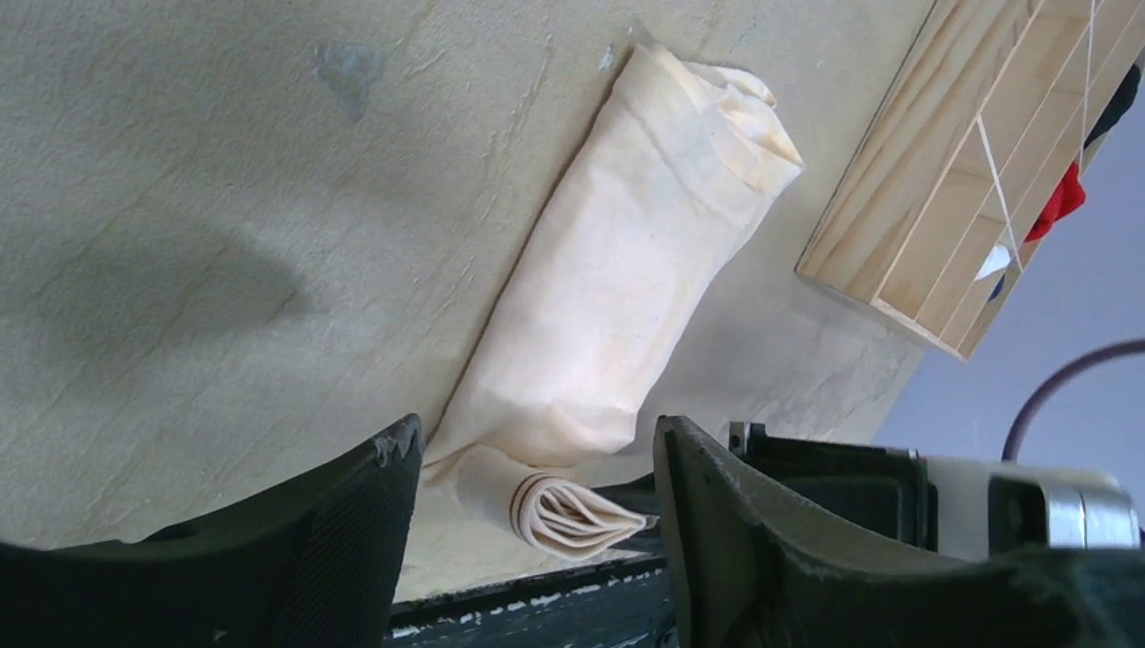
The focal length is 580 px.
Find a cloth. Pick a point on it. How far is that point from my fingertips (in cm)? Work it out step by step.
Where the fingertips would meet: at (550, 428), depth ≈ 14.8 cm
Cloth: at (685, 165), depth ≈ 21.5 cm
Forward = object depth − fingertip depth = 21.5 − 14.8 = 6.7 cm
Right of the fingertips ≈ 4.6 cm
Down from the fingertips ≈ -8.6 cm
Distance = √(forward² + right² + down²) = √(6.7² + 4.6² + (-8.6)²) = 11.8 cm
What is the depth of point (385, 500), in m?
0.116
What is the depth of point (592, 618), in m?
0.382
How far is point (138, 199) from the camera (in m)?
0.122
